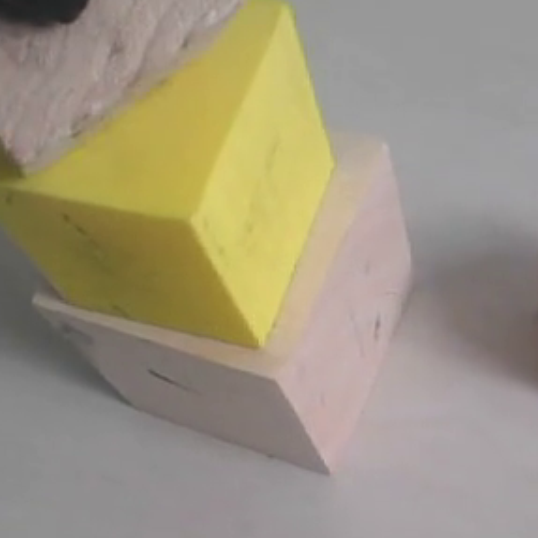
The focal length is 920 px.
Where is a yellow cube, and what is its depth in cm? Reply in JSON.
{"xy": [173, 222], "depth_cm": 18.9}
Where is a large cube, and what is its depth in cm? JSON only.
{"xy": [285, 400], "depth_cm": 25.1}
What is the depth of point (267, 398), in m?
0.256
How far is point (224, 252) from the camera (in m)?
0.205
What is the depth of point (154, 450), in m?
0.326
